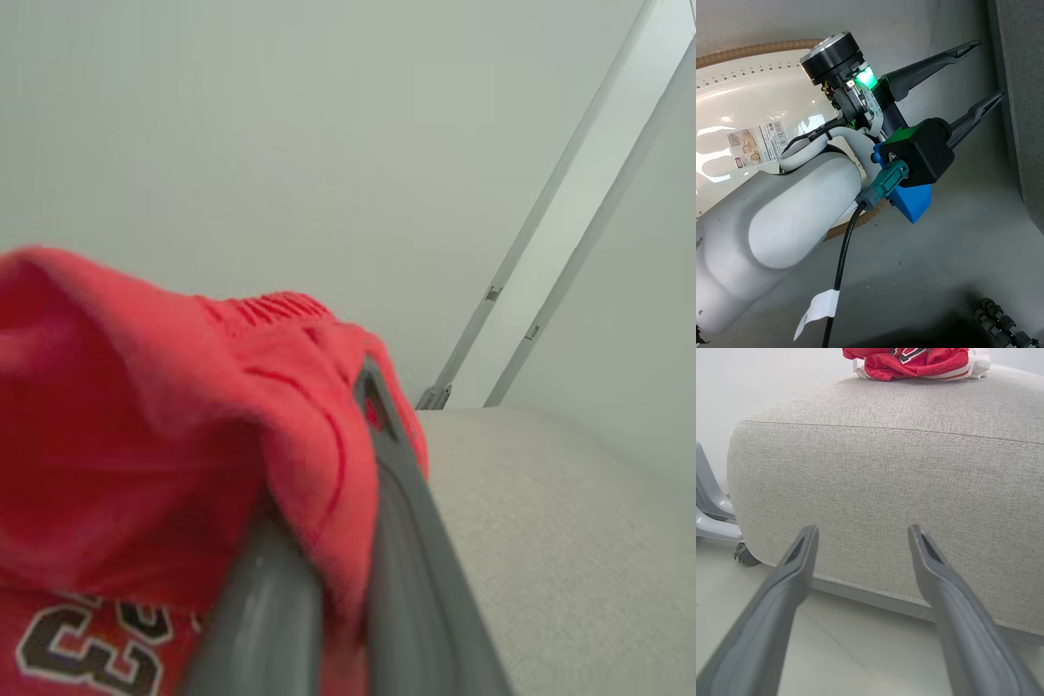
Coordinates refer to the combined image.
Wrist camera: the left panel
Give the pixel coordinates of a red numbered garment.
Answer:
(80, 646)

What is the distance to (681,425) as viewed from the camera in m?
0.714

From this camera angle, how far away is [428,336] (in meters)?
0.928

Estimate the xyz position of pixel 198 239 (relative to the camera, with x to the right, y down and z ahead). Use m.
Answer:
(-0.191, -0.138, 0.605)

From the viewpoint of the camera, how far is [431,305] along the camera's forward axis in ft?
2.972

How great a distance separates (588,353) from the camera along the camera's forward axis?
82.3 centimetres

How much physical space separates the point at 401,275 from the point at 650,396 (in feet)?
1.483

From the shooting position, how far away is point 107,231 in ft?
1.724

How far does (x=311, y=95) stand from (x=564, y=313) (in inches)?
22.80

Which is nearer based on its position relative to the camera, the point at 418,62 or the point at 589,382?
the point at 418,62

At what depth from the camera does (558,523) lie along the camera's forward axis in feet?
1.338

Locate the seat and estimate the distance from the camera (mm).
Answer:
[603,542], 408 mm

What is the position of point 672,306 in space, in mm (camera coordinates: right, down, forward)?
(514, -67, 736)

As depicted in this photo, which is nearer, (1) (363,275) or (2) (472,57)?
(2) (472,57)

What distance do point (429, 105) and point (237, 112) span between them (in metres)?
0.321

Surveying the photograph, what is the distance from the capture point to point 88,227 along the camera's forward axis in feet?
1.673

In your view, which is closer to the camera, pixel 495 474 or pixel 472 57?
pixel 495 474

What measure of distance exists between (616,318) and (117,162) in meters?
0.775

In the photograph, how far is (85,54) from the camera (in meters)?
0.427
